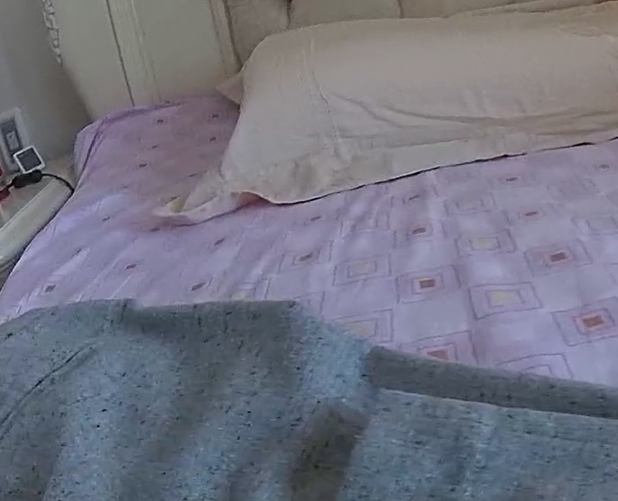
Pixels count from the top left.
(1) Is it the spot at pixel x=327, y=83 or the spot at pixel x=408, y=268 that's farther from the camera?
Solution: The spot at pixel x=327, y=83.
(2) What's the camera depth reading for the spot at pixel x=133, y=52?
Solution: ~99.6 centimetres.
(3) how much farther is the spot at pixel x=232, y=0 compared to the spot at pixel x=167, y=256
Solution: ~39.3 centimetres.
(4) What's the camera depth reading for the spot at pixel x=101, y=408?
Solution: ~30.7 centimetres.
(5) Say whether the spot at pixel x=186, y=26 is located less than 200 centimetres from the camera that shot this.
Solution: Yes.
